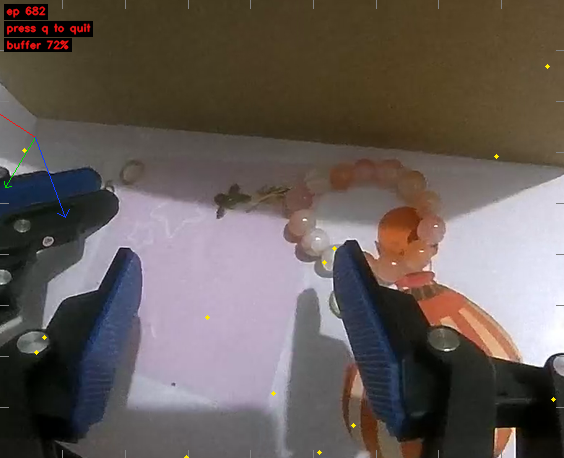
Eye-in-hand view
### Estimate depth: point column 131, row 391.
15.4 cm

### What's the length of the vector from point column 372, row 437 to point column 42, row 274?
15.8 cm

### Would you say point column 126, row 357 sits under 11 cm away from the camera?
No

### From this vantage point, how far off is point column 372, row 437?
12.7 cm

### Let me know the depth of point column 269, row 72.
13.9 cm

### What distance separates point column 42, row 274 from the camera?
18.8 cm

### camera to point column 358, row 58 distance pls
12.1 cm

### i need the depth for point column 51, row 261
19.0 cm

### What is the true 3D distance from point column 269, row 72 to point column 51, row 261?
13.5 cm

